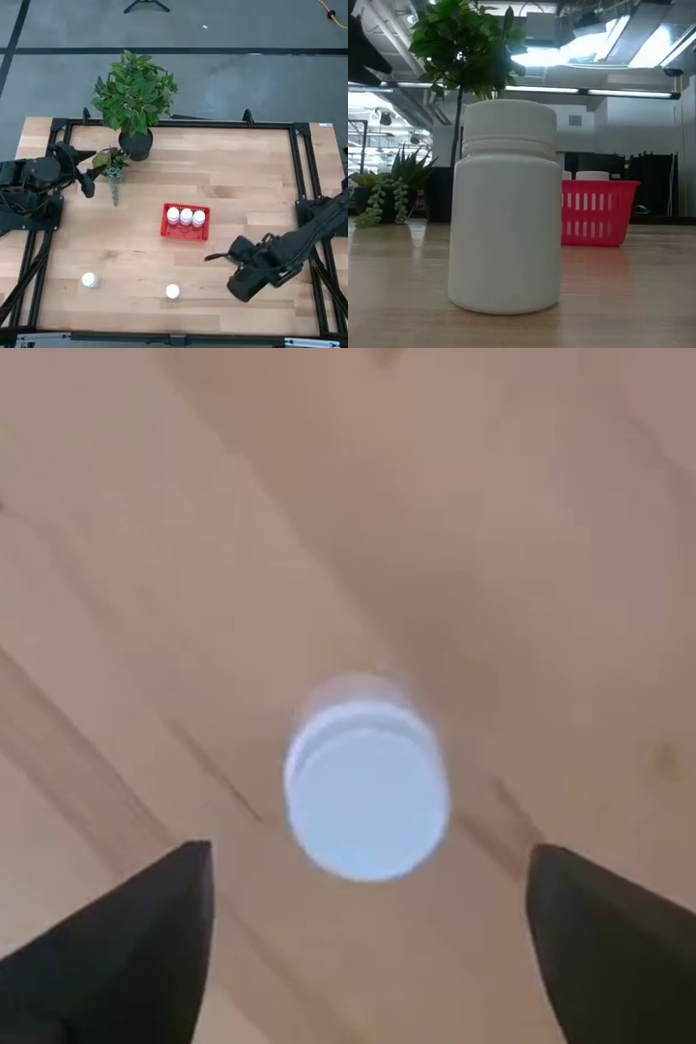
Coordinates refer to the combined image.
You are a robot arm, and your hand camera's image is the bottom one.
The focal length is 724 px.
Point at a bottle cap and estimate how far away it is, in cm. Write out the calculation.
Position in the image: (366, 795)
Edge pixels: (284, 779), (447, 779)
Size in pixels = 447 - 284 = 163 px
Physical size: about 3.6 cm
Distance = focal length * physical size / size in pixels = 724 * 3.6 / 163 = 16.0 cm
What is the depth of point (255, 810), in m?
0.236
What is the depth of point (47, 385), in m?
0.210
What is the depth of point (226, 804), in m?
0.236
